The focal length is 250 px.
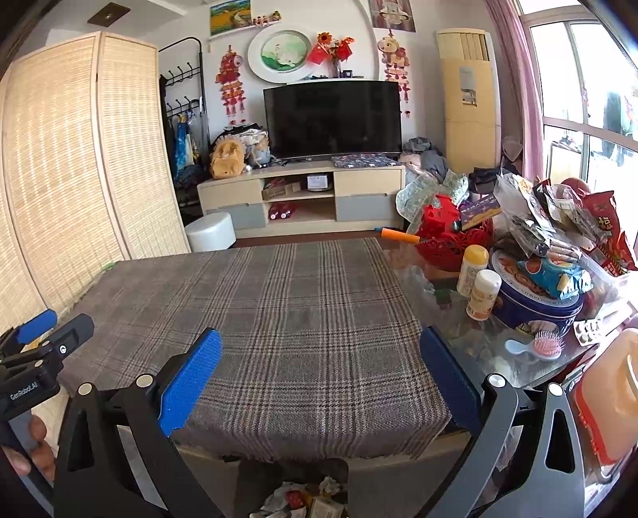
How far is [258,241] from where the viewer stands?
1723mm

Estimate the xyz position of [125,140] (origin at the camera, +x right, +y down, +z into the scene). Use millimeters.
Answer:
(-887, -562, 756)

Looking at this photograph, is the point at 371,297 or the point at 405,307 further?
the point at 371,297

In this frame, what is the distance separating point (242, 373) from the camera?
0.332 meters

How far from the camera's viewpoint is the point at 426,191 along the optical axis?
157.3 cm

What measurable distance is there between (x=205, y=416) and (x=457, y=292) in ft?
1.659

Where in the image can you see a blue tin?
[534, 307]

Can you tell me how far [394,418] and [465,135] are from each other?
1.903 metres

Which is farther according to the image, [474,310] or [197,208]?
[197,208]

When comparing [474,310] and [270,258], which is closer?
[474,310]

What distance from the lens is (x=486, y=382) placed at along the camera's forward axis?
0.194 feet

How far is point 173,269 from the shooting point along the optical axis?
638 mm

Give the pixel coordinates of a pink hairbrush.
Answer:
[546,344]

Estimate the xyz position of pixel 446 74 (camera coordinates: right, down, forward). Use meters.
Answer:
(0.973, -1.433, 1.264)

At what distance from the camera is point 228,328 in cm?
41.9

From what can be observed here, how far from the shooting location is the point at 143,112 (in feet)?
2.723

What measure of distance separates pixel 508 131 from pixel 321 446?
7.208 ft

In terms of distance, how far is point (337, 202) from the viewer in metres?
1.635

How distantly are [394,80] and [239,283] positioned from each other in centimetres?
208.3
